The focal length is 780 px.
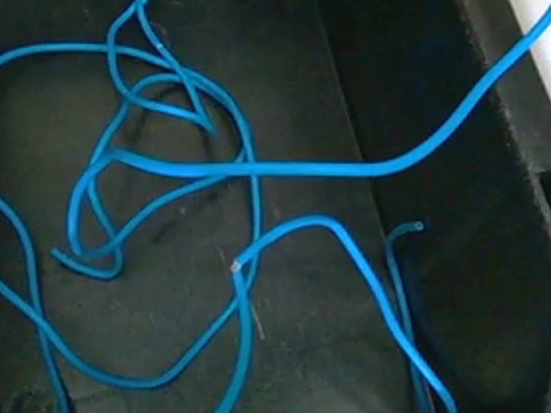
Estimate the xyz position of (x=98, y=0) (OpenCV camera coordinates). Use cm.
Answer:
(-4.8, -5.6, 21.0)

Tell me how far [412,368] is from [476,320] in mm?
38

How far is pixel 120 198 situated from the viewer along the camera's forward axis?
0.633ft

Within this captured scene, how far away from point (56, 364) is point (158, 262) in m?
0.033

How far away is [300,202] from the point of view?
0.646 feet

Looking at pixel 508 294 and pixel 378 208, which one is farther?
pixel 378 208

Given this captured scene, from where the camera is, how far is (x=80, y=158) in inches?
7.67

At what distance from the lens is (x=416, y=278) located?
0.587ft

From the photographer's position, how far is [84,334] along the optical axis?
0.595ft

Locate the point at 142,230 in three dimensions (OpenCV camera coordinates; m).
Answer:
(-0.032, 0.006, 0.191)

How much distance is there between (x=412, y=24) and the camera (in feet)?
0.506

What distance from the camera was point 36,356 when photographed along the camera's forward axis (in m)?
0.179

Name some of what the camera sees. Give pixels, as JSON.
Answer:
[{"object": "blue cable", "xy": [196, 186]}]

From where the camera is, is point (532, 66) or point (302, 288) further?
point (302, 288)

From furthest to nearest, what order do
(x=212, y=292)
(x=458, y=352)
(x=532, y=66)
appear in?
(x=212, y=292), (x=458, y=352), (x=532, y=66)

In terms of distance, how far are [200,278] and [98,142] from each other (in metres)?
0.040

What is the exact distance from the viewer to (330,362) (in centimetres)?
18.5
